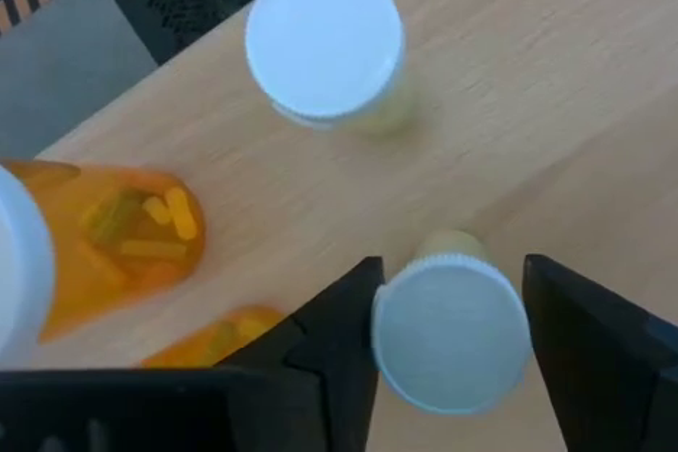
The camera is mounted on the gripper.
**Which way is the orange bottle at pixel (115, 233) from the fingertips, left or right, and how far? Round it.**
3 inches left.

